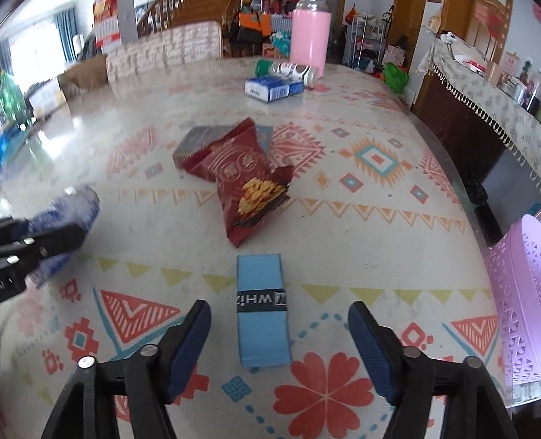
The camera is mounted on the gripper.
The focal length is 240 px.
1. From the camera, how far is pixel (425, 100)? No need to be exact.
1.16 meters.
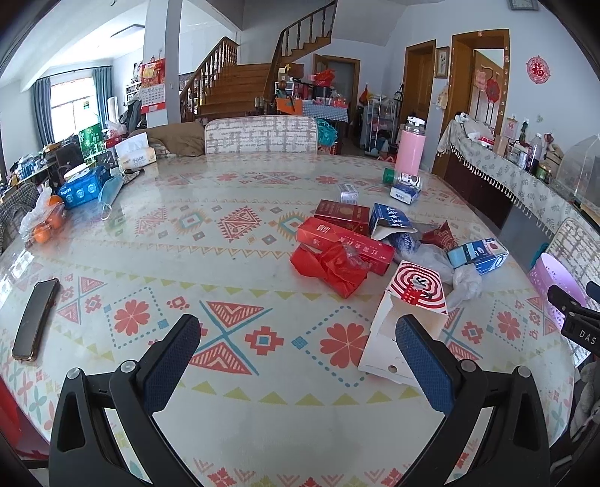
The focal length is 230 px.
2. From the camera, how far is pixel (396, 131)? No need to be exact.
3.34 meters.
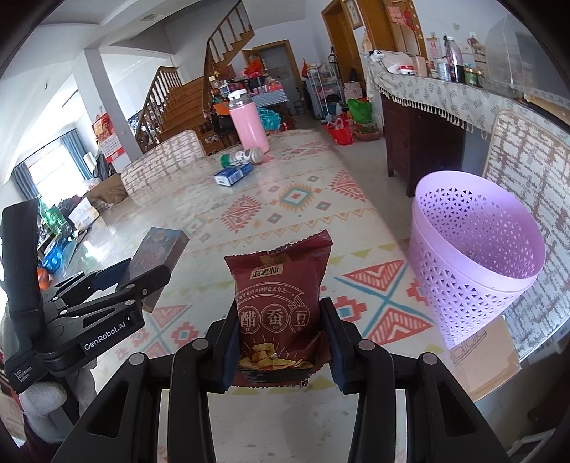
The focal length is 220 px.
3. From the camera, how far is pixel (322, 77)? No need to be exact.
2.90 meters.
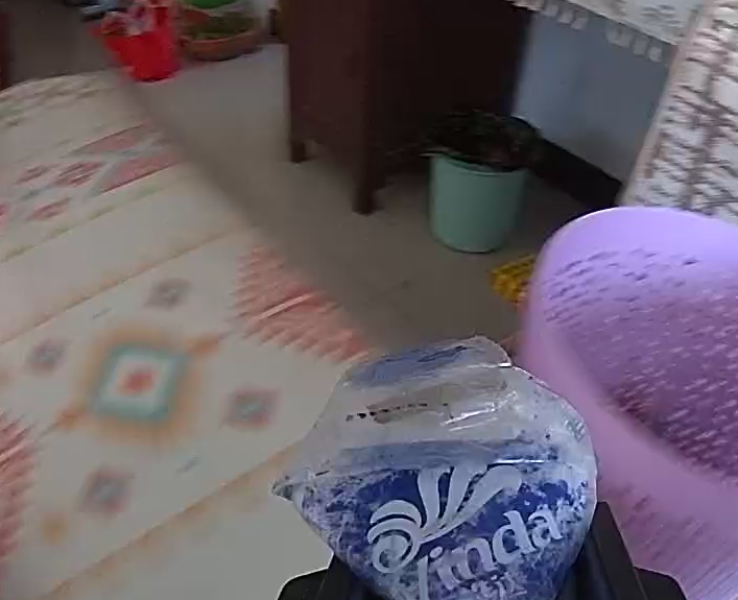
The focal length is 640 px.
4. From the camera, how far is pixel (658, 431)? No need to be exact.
0.41 meters.
